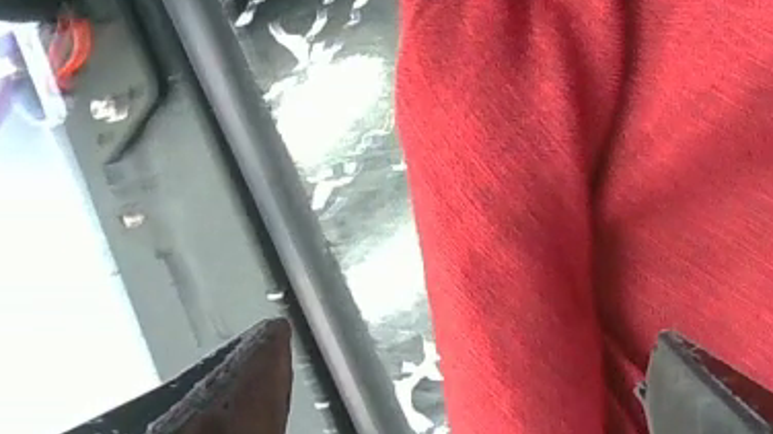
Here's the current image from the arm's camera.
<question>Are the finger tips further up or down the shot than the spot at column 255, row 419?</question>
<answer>up</answer>
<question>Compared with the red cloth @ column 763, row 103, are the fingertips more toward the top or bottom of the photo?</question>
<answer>bottom</answer>
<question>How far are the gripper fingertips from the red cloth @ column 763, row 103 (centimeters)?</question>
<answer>9.6 centimetres</answer>
